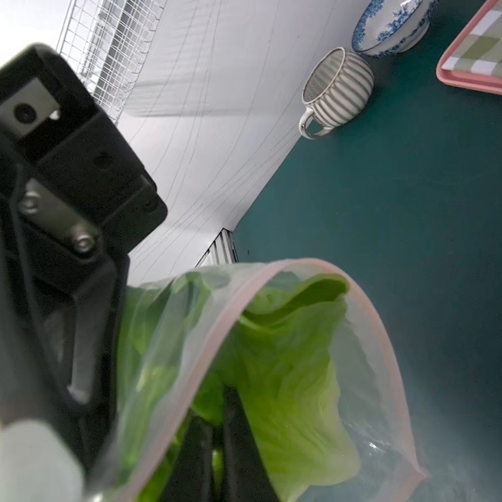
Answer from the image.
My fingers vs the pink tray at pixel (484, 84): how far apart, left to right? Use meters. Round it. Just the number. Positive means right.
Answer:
0.29
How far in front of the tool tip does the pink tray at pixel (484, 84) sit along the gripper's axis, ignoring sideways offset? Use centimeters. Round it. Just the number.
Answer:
28
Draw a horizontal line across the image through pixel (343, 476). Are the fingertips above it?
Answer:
yes
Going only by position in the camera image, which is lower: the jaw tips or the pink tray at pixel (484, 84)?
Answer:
the jaw tips
